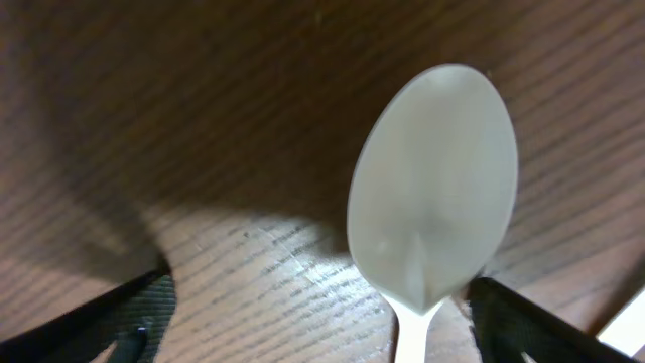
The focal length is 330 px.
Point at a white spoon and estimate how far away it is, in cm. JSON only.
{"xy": [435, 180], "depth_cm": 8.2}
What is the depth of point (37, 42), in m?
0.072
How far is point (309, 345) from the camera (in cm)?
10.6
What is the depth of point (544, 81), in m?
0.074
